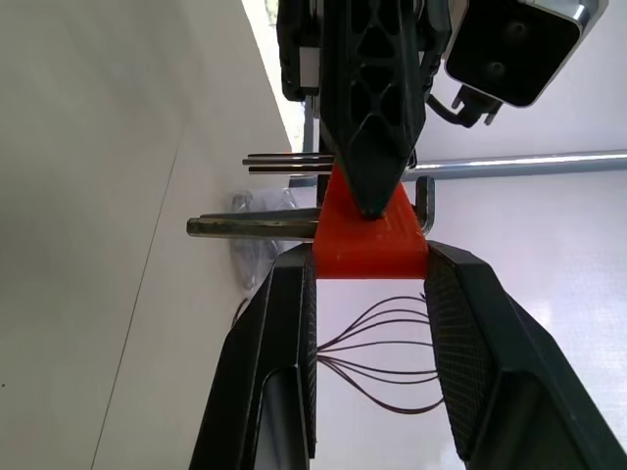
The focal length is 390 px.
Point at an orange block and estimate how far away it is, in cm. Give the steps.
Position in the image: (372, 237)
Endpoints: (318, 221), (417, 221)
Apparent span = 417 − 318 = 99 px
Real span ≈ 2.5 cm
Depth = focal length × real span / apparent span = 390 × 2.5 / 99 = 9.8 cm
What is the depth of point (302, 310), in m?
0.069
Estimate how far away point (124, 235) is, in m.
0.302
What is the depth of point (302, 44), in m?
0.125
